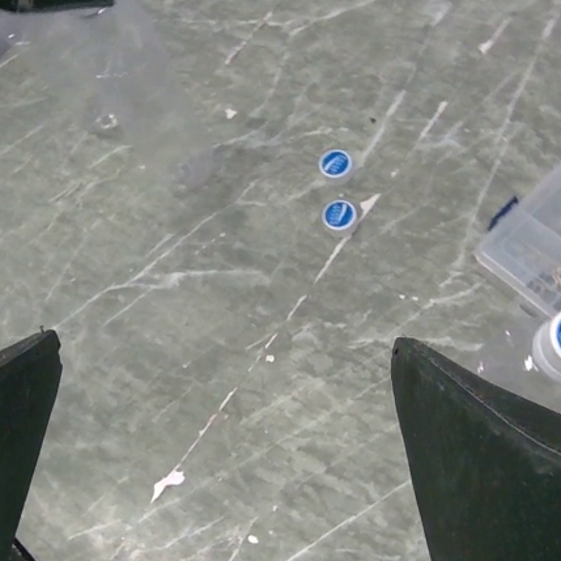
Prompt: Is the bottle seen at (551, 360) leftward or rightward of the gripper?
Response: right

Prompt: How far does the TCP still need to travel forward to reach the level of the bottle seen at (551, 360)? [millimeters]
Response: 49

